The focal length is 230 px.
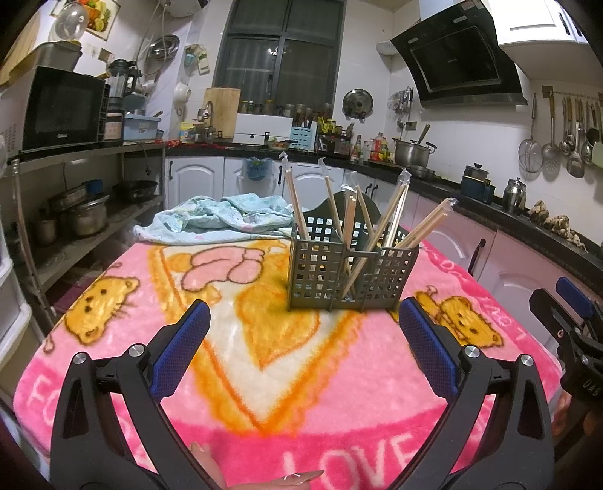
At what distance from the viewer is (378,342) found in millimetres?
268

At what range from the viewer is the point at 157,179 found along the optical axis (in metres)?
1.319

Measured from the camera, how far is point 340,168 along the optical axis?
1550 millimetres

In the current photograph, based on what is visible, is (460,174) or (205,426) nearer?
(205,426)

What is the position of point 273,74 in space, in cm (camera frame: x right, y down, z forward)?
(-26.2, -155.6, 177.2)

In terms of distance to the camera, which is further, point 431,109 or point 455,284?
point 431,109

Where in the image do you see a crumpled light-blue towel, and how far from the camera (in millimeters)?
(225,218), 532 millimeters

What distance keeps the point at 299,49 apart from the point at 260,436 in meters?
2.539

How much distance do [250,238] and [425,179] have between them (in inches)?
35.21

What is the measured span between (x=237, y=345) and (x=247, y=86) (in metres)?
2.261

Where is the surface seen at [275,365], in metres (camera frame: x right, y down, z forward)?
(-0.028, 0.134, 0.222)

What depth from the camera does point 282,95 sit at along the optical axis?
185.3cm

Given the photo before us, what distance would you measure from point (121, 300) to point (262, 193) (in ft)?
4.376

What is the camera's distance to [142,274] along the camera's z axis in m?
0.324

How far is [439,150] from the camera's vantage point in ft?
4.283

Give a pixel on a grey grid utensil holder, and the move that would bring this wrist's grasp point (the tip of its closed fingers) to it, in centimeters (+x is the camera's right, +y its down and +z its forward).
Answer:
(350, 277), offset (6.8, 1.7, 18.4)

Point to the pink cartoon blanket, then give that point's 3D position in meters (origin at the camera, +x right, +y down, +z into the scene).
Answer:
(263, 369), at (-0.039, 0.135, 0.213)

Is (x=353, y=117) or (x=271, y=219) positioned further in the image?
(x=353, y=117)

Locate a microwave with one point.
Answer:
(60, 107)

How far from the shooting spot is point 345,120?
6.299ft

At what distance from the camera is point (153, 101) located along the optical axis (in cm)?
130.8
